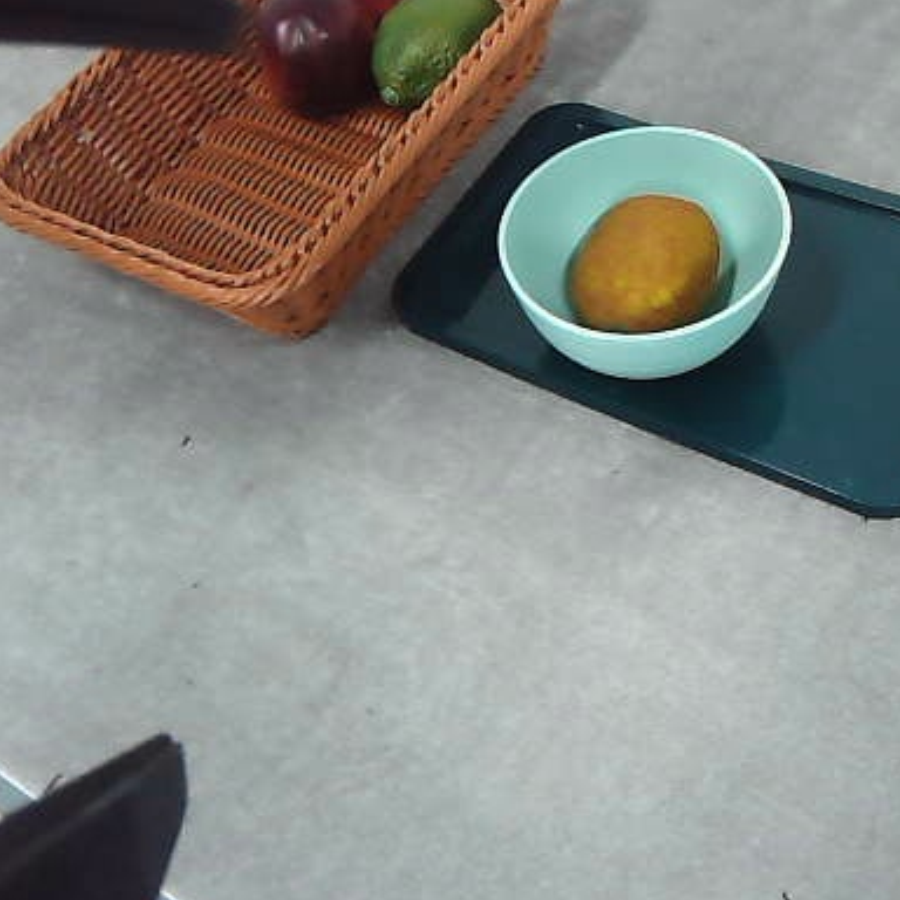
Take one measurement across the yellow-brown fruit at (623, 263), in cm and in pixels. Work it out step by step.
Actual size ≈ 6.2 cm
Edge pixels: (573, 263), (718, 263)
Apparent size = 718 - 573 = 145 px
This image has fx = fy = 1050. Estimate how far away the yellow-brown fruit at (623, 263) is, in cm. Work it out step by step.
Distance = focal length * actual size / apparent size = 1050 * 6.2 / 145 = 44.9 cm
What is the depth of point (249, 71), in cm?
58.7
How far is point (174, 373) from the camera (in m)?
0.503
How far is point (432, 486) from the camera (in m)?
0.453
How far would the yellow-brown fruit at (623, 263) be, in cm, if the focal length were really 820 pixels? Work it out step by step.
Distance = focal length * actual size / apparent size = 820 * 6.2 / 145 = 35.1 cm
